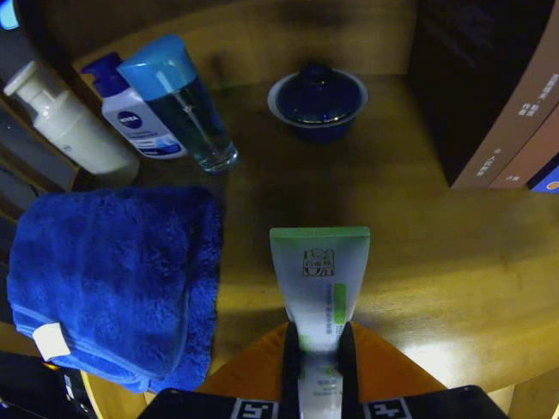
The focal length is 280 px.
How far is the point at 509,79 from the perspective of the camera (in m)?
0.086

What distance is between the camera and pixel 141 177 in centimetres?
26.7

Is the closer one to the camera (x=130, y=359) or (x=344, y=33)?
(x=130, y=359)

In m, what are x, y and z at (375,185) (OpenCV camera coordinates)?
(0.073, -0.022, 0.207)

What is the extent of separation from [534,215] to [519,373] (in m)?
0.152

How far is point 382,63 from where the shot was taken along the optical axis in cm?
23.5

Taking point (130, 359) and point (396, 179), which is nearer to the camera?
point (130, 359)

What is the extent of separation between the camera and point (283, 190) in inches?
8.71

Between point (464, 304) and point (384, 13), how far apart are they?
0.279m

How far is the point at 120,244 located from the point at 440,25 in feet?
0.911

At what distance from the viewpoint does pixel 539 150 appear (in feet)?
0.398

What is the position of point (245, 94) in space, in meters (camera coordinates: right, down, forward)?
(-0.041, -0.141, 0.280)

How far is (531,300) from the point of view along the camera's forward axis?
0.447ft

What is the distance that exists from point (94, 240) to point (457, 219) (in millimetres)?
257

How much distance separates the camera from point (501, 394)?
11.0cm

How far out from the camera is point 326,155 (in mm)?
227

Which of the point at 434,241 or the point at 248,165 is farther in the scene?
the point at 248,165

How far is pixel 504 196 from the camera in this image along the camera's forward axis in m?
0.177

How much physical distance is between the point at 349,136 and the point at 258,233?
0.122 metres

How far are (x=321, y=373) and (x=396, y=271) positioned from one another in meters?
0.099

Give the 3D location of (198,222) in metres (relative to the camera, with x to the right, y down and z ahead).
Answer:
(-0.055, 0.010, 0.186)
